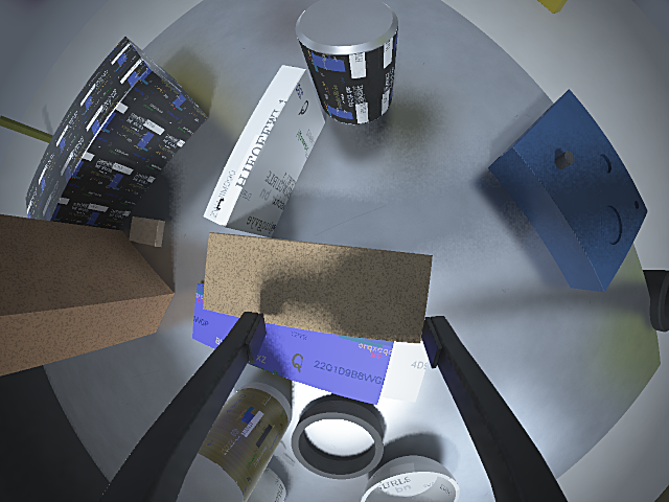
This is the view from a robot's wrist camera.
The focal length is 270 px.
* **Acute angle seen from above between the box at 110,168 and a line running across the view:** 42 degrees
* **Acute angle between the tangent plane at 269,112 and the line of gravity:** 90 degrees
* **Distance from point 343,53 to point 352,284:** 6 inches
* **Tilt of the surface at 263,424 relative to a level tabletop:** 90 degrees
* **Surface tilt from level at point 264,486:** 87 degrees
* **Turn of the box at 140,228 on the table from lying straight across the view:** 9 degrees
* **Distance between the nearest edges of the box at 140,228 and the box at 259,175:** 5 inches
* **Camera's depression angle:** 82 degrees
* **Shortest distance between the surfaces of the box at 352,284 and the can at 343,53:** 5 inches
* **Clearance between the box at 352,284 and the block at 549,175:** 5 inches
